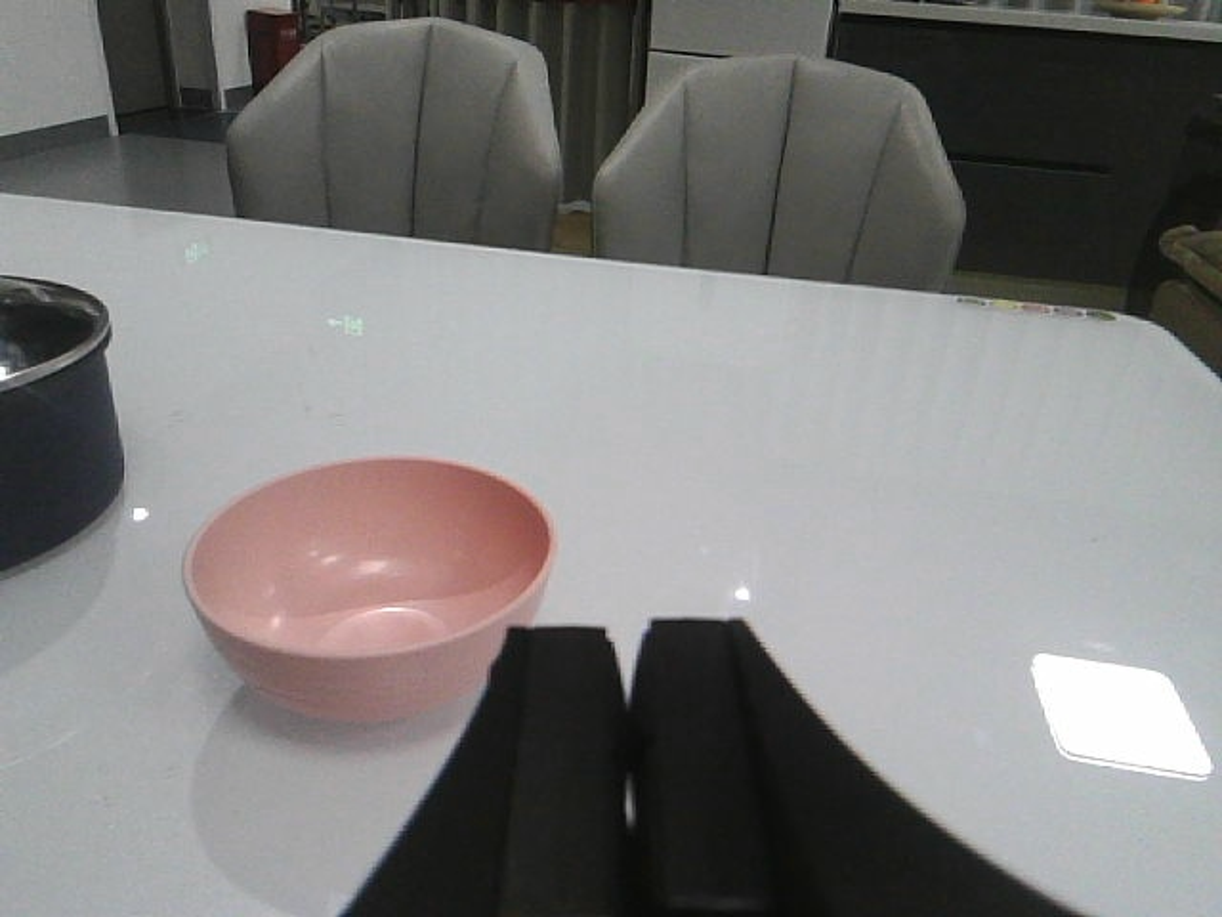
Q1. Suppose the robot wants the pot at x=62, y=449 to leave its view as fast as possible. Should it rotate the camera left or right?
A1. right

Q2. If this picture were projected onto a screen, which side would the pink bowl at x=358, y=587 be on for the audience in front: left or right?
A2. left

